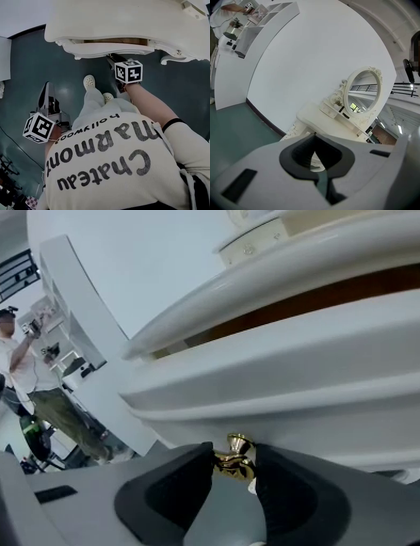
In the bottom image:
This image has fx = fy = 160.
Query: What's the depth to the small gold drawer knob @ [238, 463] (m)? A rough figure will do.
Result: about 0.10 meters
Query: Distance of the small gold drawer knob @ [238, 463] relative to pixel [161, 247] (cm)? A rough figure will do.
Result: about 78 centimeters
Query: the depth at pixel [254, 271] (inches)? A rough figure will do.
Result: about 3 inches
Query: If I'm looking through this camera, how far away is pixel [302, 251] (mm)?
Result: about 59 millimeters
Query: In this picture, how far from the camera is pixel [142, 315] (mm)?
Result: about 941 millimeters
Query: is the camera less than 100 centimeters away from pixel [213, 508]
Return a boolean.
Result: true
